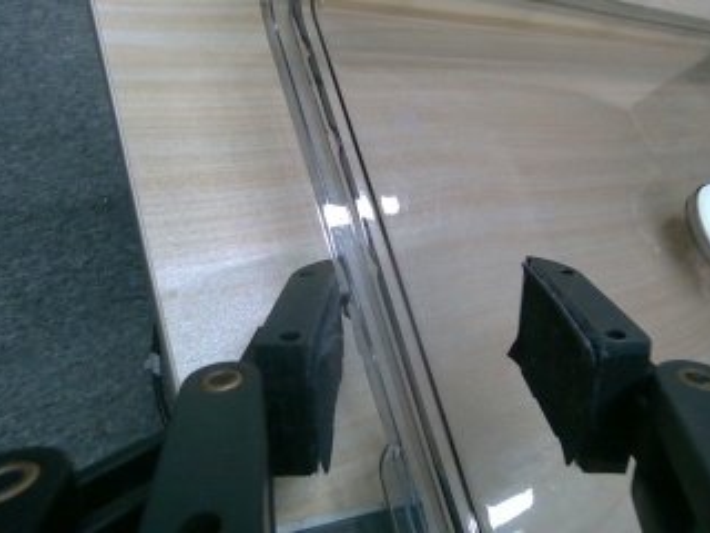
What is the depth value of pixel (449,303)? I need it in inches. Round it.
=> 4 in
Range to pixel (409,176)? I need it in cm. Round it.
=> 13 cm
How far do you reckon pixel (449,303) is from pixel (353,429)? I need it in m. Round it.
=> 0.04 m
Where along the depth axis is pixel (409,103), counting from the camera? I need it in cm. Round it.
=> 15 cm
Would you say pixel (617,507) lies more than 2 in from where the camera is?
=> Yes
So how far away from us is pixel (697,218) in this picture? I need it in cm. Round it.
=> 16 cm
